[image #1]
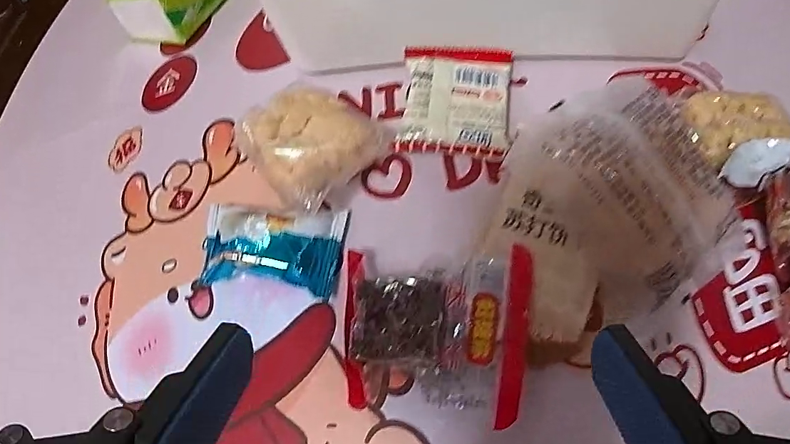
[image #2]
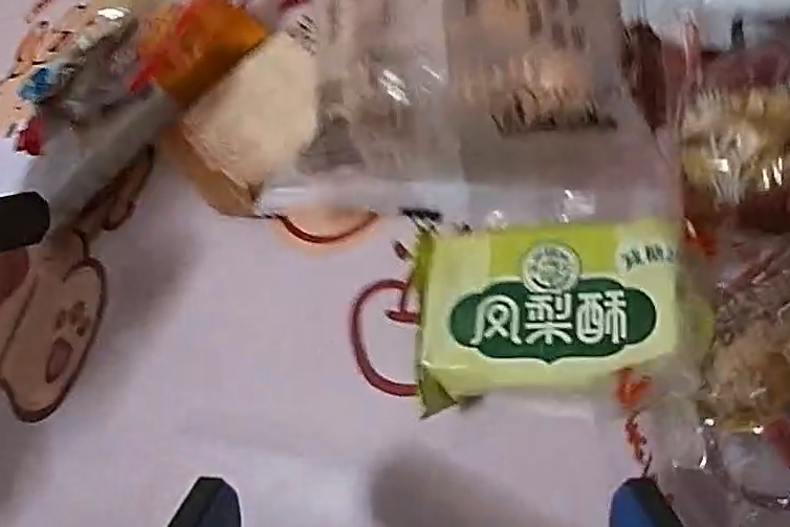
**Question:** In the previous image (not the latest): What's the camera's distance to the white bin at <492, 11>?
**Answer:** 242 millimetres

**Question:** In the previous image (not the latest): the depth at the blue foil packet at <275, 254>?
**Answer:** 213 millimetres

